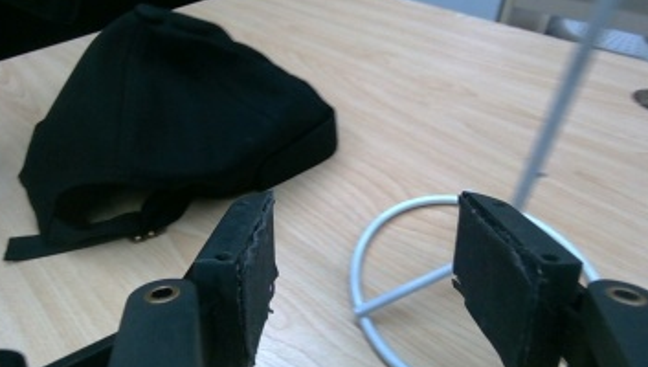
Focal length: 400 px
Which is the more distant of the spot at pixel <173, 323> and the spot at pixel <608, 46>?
spot at pixel <608, 46>
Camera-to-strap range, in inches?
10
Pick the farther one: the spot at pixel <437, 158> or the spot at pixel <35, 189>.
spot at pixel <437, 158>
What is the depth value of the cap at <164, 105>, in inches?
9
